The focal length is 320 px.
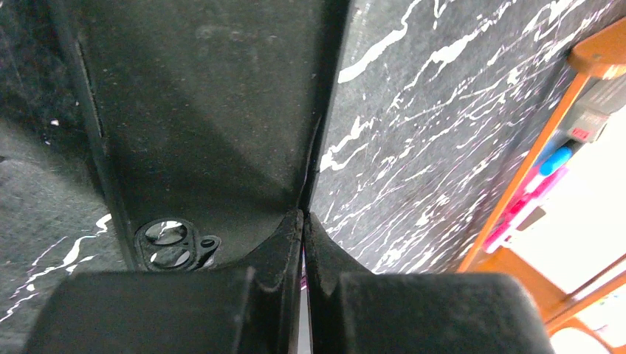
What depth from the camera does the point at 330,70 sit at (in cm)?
13.2

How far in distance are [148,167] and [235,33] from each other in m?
0.056

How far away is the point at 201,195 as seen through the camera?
13.4 cm

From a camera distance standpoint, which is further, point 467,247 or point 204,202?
point 467,247

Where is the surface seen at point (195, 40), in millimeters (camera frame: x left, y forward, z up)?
(35, 98, 43)

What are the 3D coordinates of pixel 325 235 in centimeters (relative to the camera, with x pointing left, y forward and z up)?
(-0.6, 11.0, -1.9)

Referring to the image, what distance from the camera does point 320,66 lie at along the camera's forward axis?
0.128 meters

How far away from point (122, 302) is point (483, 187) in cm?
41.4

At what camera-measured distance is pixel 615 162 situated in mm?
415

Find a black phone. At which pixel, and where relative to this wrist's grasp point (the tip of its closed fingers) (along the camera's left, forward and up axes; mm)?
[192, 133], offset (40, -33, 35)

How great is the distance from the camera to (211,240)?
15.4 centimetres

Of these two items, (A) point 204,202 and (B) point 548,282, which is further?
(B) point 548,282

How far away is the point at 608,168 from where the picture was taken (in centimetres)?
42.1

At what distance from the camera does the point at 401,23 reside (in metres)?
0.143

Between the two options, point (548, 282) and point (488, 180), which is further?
point (548, 282)

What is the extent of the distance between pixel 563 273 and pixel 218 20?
63.7 centimetres

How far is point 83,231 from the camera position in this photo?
117 millimetres
